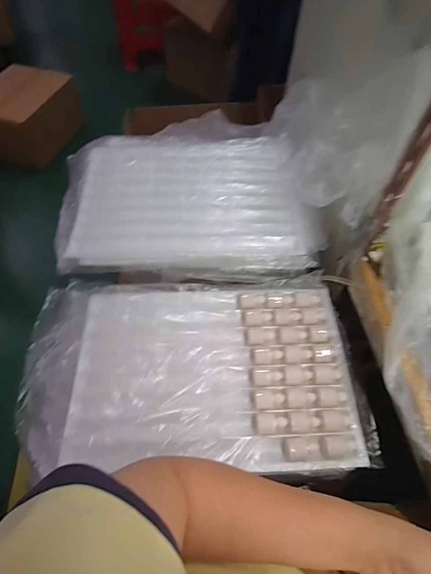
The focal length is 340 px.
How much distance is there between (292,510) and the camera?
12.41 inches

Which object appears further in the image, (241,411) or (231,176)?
(231,176)

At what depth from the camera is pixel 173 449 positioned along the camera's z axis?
19.32 inches

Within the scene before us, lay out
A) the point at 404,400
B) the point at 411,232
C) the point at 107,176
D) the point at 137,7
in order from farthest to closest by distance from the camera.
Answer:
the point at 137,7, the point at 107,176, the point at 411,232, the point at 404,400

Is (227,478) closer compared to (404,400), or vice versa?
(227,478)

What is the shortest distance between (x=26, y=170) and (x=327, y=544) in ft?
6.61

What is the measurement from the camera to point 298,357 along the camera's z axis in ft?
1.92

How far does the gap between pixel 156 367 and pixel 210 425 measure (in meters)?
0.13

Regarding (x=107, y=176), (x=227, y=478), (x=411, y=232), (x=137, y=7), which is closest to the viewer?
(x=227, y=478)

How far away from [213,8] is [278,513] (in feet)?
6.40

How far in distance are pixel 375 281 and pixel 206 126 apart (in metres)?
0.61

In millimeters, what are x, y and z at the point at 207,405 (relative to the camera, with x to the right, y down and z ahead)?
(-12, 182, 530)

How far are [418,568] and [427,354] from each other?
258mm

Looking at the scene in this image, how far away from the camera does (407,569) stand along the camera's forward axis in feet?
0.93

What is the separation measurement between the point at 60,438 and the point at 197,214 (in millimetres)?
457

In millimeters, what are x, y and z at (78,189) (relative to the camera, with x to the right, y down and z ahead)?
(-290, -207, 731)

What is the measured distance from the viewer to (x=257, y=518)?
0.31 metres

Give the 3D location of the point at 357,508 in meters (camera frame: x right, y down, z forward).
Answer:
(0.128, 0.200, 0.311)

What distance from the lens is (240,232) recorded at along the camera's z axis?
26.46 inches

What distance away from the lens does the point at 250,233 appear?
670 millimetres

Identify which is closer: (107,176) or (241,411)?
(241,411)

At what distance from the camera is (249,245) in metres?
0.64

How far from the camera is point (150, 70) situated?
225.9cm
